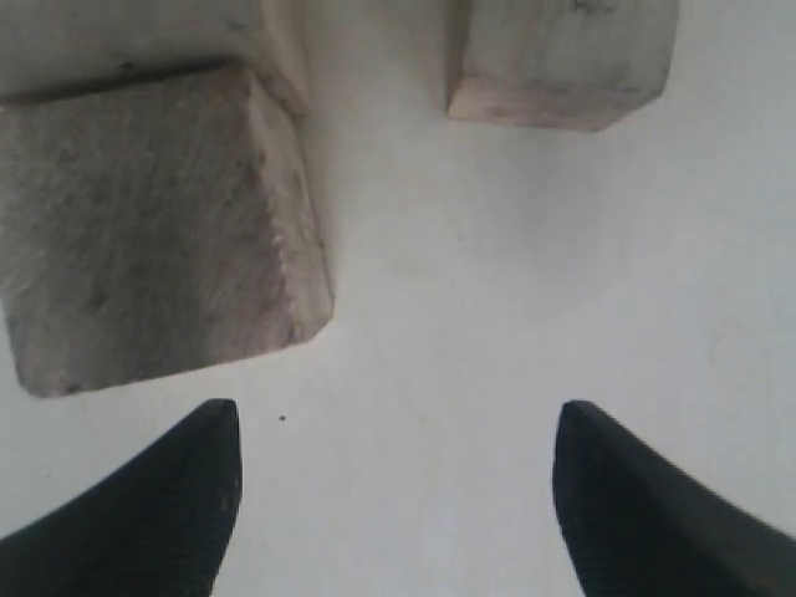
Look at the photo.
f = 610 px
Operator: How far do the fingertips need to slide left or right to match up with the smallest cube near (559,56)?
Robot: 3.1 centimetres right
Operator: In the wrist view, how should the gripper be shifted to sit in line with the tan cube near (151,249)?
Robot: 3.8 centimetres left and 4.2 centimetres up
Operator: What vertical correction in the tool frame aligns the tool tip with the smallest cube near (559,56)?
Robot: 7.0 centimetres up
Operator: depth from camera for the tan cube near (151,249)
Robot: about 9.7 centimetres
